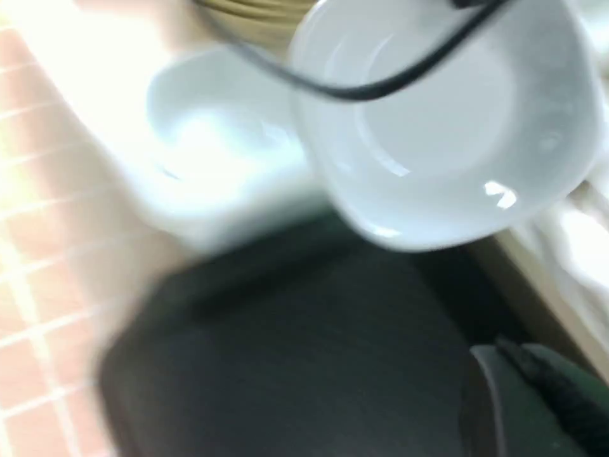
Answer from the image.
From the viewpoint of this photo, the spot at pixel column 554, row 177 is 0.266m away.
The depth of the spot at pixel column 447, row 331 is 0.445m.
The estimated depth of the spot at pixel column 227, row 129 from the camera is 0.425m.
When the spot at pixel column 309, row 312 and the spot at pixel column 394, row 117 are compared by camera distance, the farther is the spot at pixel column 309, row 312.
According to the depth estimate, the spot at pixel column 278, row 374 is 0.408m from the camera.
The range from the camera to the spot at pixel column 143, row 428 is 0.377m.
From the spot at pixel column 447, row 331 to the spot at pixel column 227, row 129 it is 0.227m.
